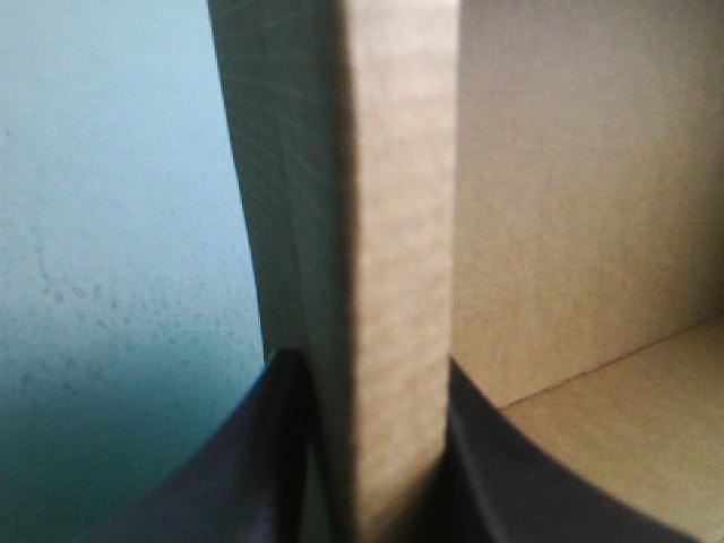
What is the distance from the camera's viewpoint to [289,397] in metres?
0.09

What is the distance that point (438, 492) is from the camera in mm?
86

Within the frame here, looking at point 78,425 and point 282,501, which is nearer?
point 282,501

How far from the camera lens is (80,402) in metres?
0.29

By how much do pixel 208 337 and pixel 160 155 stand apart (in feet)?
0.42

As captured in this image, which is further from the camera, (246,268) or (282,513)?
(246,268)

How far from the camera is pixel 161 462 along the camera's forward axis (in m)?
0.30

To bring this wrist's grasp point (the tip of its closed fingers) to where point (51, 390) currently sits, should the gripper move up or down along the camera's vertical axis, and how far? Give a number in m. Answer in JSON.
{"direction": "down", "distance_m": 0.042}

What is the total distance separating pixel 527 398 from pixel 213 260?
220mm

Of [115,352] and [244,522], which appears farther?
[115,352]

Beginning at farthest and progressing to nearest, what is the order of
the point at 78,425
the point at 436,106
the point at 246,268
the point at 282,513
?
the point at 246,268, the point at 78,425, the point at 282,513, the point at 436,106

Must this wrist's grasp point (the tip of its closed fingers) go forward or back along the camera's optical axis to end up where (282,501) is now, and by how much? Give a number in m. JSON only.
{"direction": "back", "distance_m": 0.039}

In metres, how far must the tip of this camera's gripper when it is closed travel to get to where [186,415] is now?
0.23

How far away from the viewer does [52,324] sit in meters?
0.29

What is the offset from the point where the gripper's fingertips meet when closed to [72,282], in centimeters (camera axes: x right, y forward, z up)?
(-15.8, 18.9, 1.0)

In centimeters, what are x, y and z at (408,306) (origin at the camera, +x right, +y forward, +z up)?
(0.6, 7.0, -0.8)

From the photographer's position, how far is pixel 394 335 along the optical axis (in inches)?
2.75

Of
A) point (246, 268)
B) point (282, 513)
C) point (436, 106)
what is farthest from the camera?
point (246, 268)

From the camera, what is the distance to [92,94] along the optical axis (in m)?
0.36

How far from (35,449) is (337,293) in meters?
0.27

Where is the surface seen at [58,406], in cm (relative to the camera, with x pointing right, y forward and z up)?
(-14.9, 28.2, -8.1)

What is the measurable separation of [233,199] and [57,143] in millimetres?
114

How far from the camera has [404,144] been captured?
0.06m

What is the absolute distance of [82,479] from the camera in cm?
27.7

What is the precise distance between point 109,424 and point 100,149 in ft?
0.54

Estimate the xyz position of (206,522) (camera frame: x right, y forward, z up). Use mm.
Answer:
(-17, 62, -30)

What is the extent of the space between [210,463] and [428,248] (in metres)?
0.04
